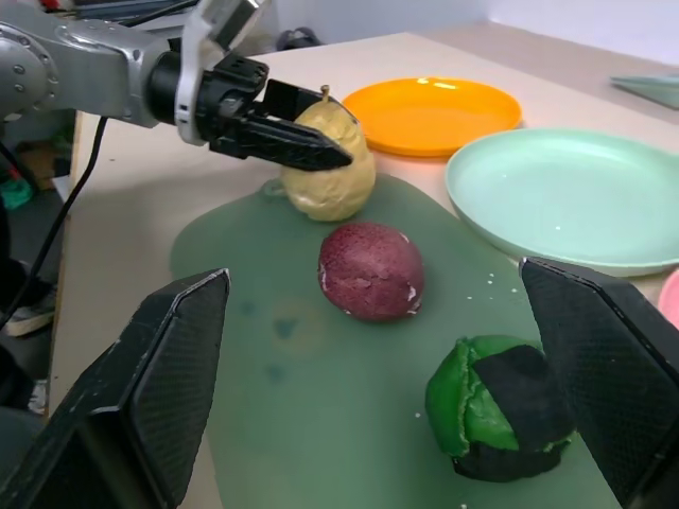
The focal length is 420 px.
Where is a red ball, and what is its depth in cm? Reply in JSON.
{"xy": [371, 273], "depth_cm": 21.9}
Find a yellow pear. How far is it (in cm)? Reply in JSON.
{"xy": [331, 195], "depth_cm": 29.8}
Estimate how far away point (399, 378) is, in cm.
21.8
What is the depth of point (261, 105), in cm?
28.4
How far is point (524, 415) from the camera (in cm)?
15.2
